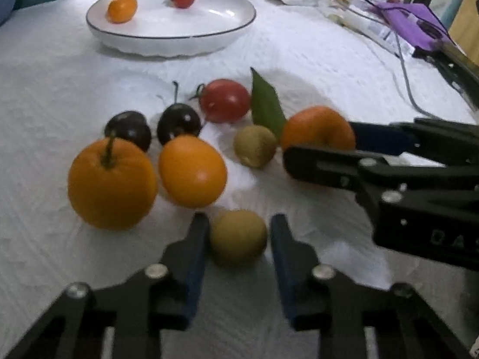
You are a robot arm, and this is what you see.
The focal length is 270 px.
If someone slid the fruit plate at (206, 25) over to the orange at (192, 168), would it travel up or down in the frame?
down
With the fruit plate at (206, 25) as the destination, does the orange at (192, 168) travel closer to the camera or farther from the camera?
farther
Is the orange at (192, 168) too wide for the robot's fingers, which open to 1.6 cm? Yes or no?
yes
